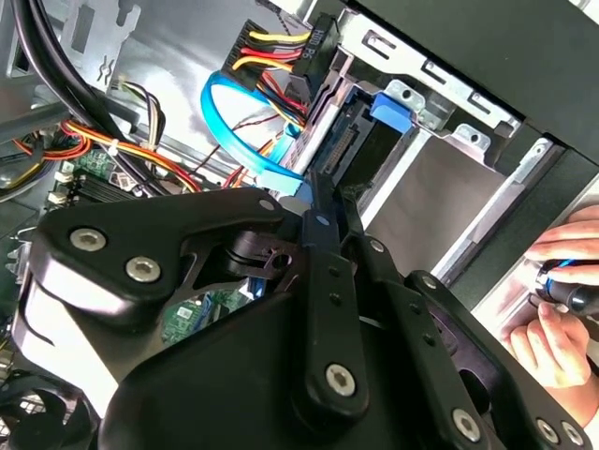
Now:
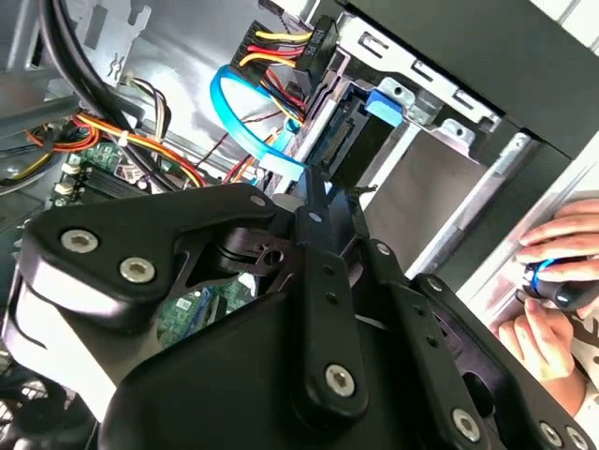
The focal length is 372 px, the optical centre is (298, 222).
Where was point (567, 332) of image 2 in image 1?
[582, 337]
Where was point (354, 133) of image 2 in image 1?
[358, 140]
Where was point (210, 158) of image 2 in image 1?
[208, 163]
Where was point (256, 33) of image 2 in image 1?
[250, 33]
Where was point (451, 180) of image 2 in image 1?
[463, 186]
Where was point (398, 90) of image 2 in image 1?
[406, 93]
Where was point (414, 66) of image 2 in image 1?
[424, 67]
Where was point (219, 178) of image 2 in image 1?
[218, 183]
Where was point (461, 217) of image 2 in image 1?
[477, 229]
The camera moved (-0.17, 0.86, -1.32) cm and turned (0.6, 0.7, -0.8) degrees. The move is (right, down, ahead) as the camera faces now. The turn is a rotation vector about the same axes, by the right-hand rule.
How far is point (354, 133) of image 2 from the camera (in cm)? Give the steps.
In image 1: (358, 140)
Lens distortion: small
Without the rotation = (358, 140) rotated by (-0.6, -0.7, 0.8) degrees = (354, 145)
Disparity in y = 145 - 133 = 12 px
Pixels from centre = 145 - 222 = -77 px
Depth = (focal length × move down - pixels from centre × move ahead) / disparity = (372 × 0.86 - (-77) × (-1.32)) / 12 = (319.92 - 101.64) / 12 = 218.28 / 12 = 18.2 cm
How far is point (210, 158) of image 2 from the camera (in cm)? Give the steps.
In image 1: (208, 163)
Lens distortion: small
Without the rotation = (208, 163) rotated by (-0.6, -0.7, 0.8) degrees = (204, 166)
Disparity in y = 166 - 158 = 8 px, too small to triangulate
Estimated depth ≈ 33.1 cm
